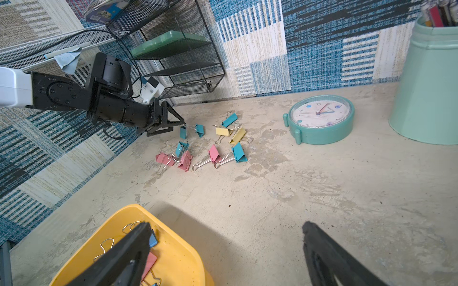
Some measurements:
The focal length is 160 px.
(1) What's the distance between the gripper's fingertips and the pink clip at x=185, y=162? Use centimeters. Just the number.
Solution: 34.9
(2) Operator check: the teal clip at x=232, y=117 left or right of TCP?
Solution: right
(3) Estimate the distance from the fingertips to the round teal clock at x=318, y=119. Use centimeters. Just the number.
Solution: 32.5
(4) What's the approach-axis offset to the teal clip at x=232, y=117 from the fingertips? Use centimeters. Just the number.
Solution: 43.6
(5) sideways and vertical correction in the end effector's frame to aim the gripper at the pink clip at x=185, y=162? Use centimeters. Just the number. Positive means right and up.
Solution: -11.2, -14.8
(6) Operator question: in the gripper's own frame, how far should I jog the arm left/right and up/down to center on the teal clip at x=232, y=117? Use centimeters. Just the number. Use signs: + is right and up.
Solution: 1.7, -7.9
